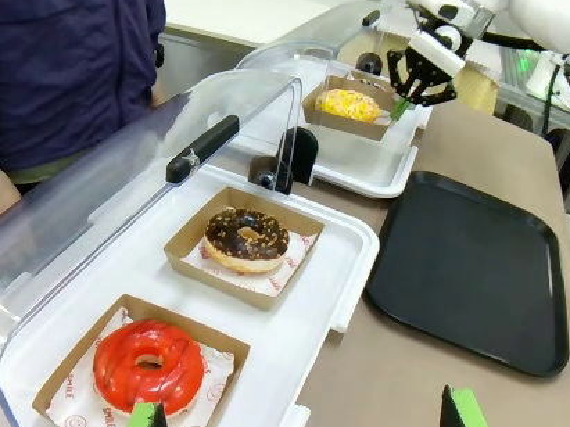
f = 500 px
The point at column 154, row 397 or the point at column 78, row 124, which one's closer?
the point at column 154, row 397
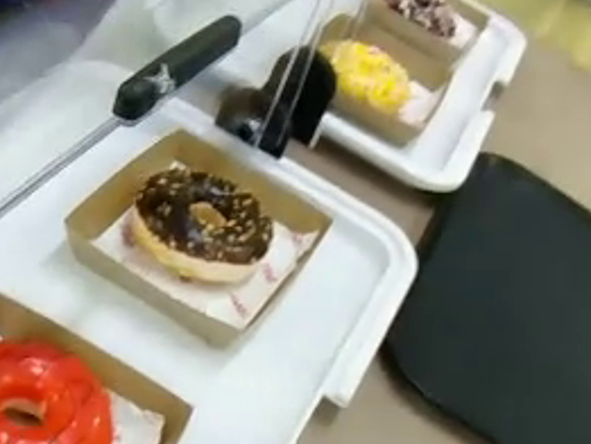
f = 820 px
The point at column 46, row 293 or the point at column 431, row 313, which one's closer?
the point at column 46, row 293
